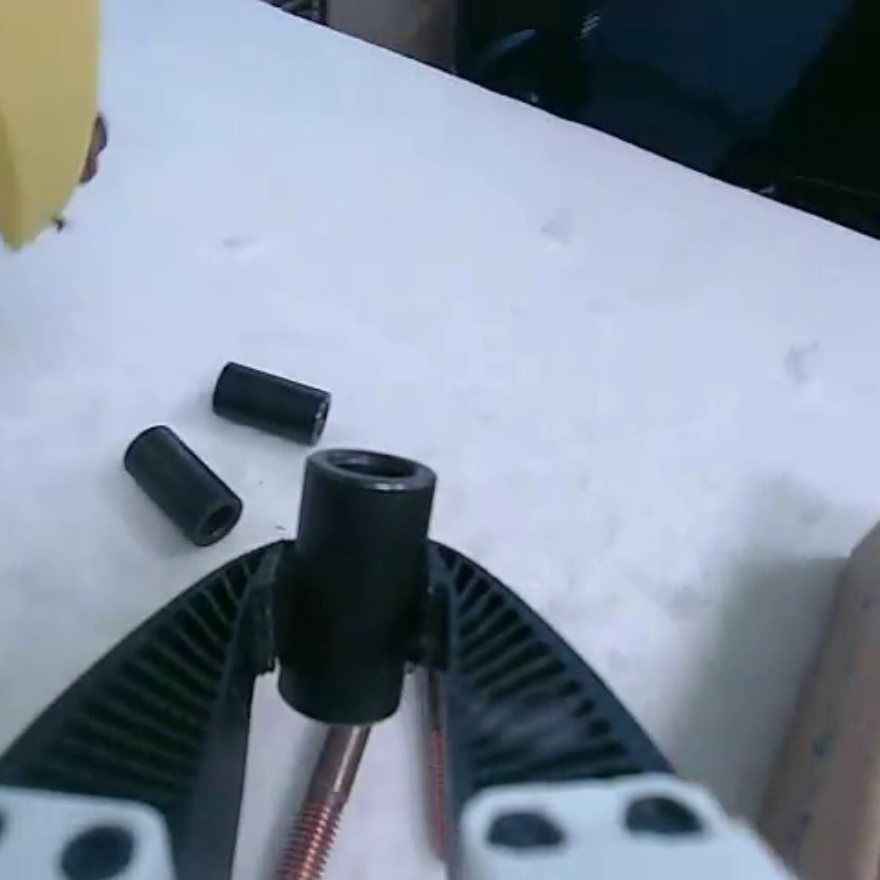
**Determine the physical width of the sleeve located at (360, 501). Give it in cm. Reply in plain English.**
Somewhere near 2.3 cm.

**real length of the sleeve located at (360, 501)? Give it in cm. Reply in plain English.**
Around 4.2 cm, longest side.

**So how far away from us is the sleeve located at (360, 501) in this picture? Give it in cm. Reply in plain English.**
11.6 cm or so.

